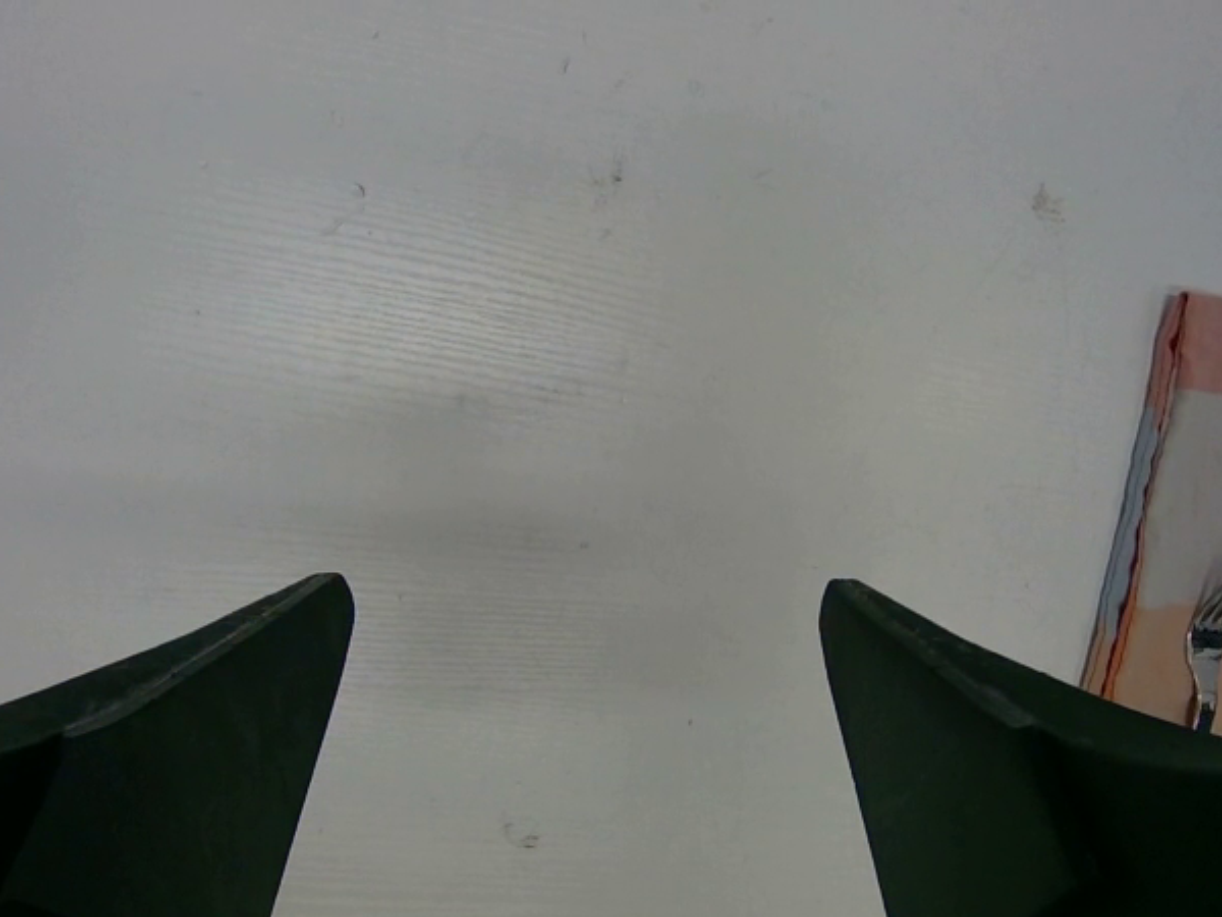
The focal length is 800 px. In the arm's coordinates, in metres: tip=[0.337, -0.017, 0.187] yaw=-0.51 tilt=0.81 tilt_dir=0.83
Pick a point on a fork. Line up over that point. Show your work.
Fork: pixel (1218, 610)
Where the gripper would land: (498, 503)
Error right in the image ≈ 0.354 m
Error up in the image ≈ -0.059 m
Image right, in the arm's axes = (cos(yaw), sin(yaw)) = (cos(-0.51), sin(-0.51)) = (0.873, -0.488)
Image up, in the arm's axes = (-sin(yaw), cos(yaw)) = (0.488, 0.873)
Move = error right × image right + error up × image up = 0.354 × (0.873, -0.488) + (-0.059) × (0.488, 0.873) = (0.280, -0.224) m
Goal = tip + move = (0.337, -0.017) + (0.280, -0.224) = (0.617, -0.241) m
Length of the move = √(0.280² + (-0.224)²) = 0.359 m
Already lined up (within 0.02 m)? 0.359 ≥ 0.02, so no
